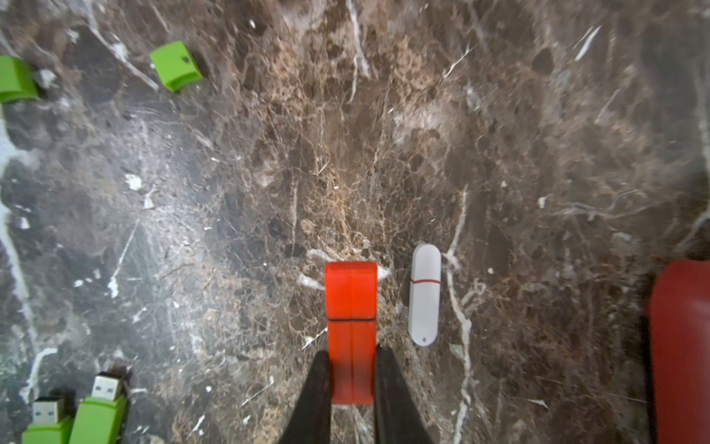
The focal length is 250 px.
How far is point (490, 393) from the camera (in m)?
0.175
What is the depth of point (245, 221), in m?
0.146
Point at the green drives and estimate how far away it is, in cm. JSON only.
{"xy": [98, 413], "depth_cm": 13.5}
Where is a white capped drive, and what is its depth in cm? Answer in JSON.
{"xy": [424, 295], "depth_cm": 15.5}
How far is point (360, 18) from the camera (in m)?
0.147
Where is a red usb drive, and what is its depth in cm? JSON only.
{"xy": [350, 308], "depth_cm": 8.0}
